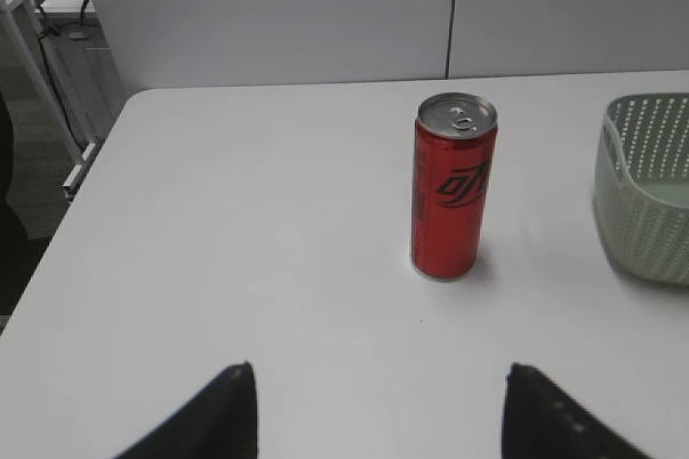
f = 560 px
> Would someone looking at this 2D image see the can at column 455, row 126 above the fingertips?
yes
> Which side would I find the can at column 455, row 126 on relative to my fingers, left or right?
right
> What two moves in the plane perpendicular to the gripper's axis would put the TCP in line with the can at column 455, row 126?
5.3 cm to the right and 2.5 cm up
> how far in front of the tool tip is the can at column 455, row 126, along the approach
about 27.7 cm
